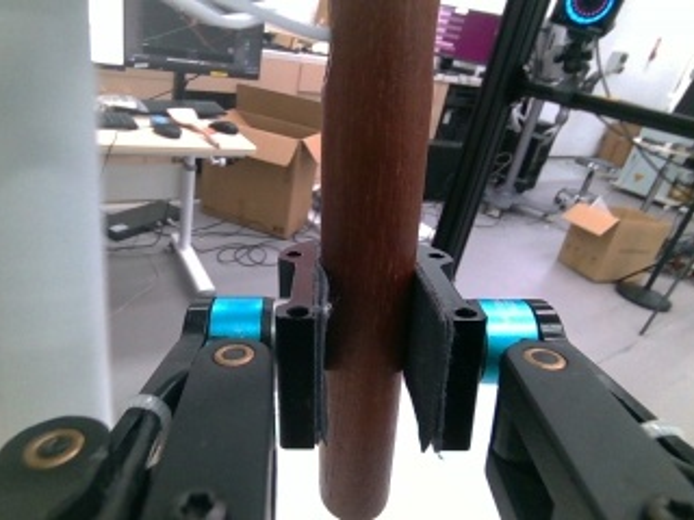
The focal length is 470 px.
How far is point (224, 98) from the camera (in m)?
2.489
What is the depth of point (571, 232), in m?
2.800
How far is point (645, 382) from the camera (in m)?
1.912
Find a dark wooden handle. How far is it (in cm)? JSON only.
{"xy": [376, 217], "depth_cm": 8.7}
